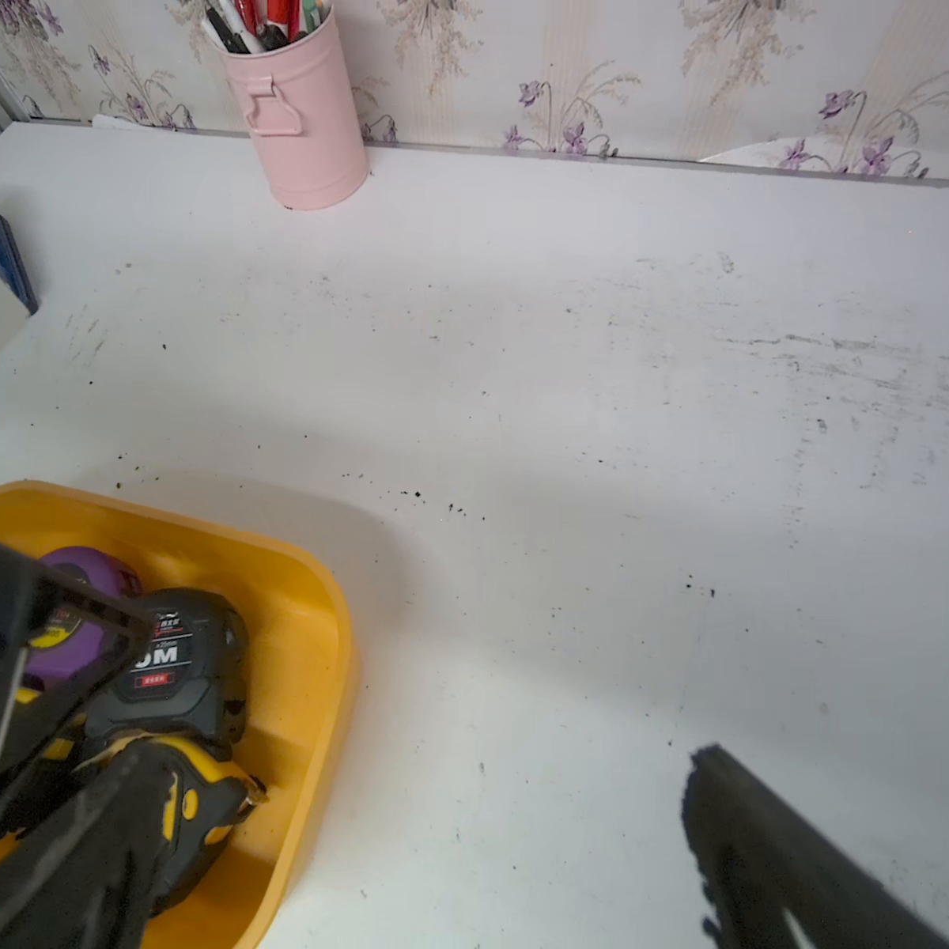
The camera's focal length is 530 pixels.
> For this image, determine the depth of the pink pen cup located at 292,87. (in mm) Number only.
389
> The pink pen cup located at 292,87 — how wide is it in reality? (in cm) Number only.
8.5
